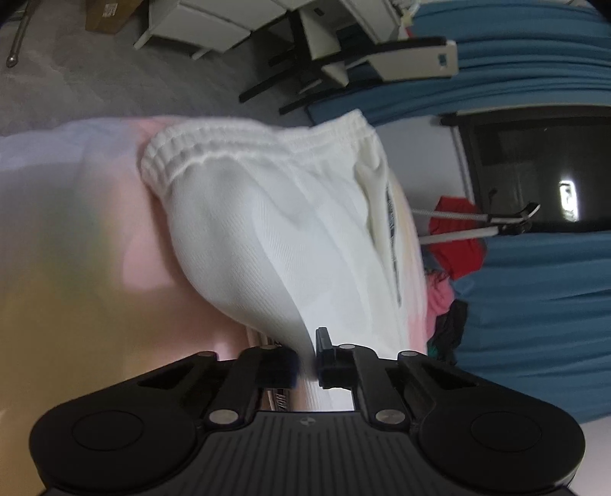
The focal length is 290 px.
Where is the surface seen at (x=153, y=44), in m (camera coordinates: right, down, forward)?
(-0.625, -0.869, 0.741)

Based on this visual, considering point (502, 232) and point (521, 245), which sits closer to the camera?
point (502, 232)

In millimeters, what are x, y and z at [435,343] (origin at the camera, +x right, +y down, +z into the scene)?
(736, 479, 1469)

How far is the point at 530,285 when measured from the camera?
1.454m

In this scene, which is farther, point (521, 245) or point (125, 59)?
point (521, 245)

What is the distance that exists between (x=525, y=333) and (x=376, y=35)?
2097 mm

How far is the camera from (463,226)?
1258 mm

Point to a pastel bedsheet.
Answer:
(69,236)

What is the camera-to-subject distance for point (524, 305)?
1506mm

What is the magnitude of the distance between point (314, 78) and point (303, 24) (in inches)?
28.26

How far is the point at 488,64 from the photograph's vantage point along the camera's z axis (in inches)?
44.56

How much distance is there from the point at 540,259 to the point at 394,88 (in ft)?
4.788

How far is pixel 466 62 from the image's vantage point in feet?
3.863

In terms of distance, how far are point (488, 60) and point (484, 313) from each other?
1.683 meters

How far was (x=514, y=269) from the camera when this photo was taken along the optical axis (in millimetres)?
1475

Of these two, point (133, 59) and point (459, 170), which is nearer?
point (133, 59)

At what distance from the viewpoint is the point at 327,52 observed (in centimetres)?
108.0

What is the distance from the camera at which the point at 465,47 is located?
1139 millimetres
